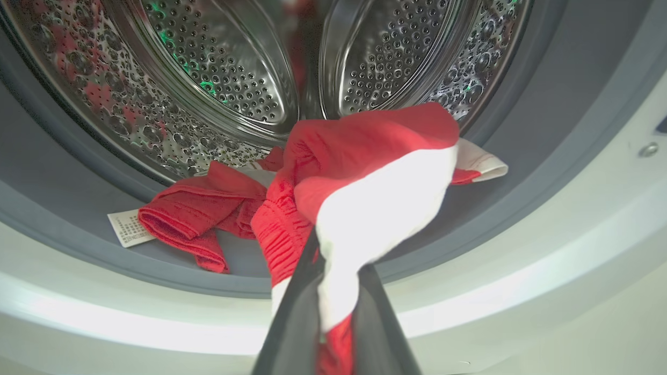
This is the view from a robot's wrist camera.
**Tell me: point (136,166) or point (157,216), which is nearer the camera?**
point (157,216)

**What's nearer the camera in this picture, point (176,192) or point (353,87)?**
point (176,192)

**Let me know the depth of point (362,49). Give it in mm.**
413 mm

**Which is farther away in this picture, point (128,261) or point (156,199)?**
point (156,199)

